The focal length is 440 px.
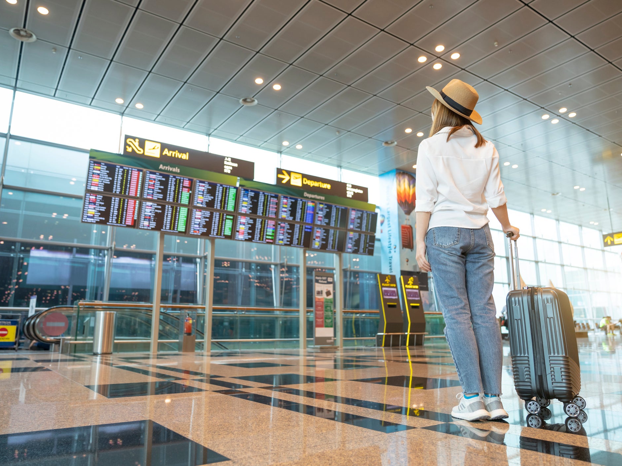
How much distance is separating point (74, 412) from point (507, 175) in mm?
16317

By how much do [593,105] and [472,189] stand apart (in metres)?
11.2

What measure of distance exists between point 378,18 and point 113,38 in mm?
5067

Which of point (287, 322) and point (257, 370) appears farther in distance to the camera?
point (287, 322)

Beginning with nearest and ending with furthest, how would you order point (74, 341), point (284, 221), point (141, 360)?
point (141, 360) < point (74, 341) < point (284, 221)

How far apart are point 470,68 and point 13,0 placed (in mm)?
8651

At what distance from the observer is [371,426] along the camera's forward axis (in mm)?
1757

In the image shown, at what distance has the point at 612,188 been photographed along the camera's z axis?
17411 millimetres

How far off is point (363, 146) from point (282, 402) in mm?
12157

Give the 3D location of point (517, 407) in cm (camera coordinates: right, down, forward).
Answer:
(104, 88, 220)

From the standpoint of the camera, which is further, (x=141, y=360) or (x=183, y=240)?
(x=183, y=240)

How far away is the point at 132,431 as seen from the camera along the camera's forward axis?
171 centimetres

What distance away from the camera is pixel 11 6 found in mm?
7811

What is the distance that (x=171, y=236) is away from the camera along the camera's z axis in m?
13.6

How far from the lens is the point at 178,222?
8.54 meters

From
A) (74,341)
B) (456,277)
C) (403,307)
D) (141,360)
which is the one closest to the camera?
(456,277)

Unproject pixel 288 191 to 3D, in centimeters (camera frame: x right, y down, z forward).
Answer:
(-52, -96, 1017)

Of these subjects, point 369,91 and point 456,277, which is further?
point 369,91

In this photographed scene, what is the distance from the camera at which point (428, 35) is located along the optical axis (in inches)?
330

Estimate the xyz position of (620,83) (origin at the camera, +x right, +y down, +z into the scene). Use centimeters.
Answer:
(701, -340, 988)

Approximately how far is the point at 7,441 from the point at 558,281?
987 inches

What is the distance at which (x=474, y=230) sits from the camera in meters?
2.08

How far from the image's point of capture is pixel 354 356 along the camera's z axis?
23.3 feet
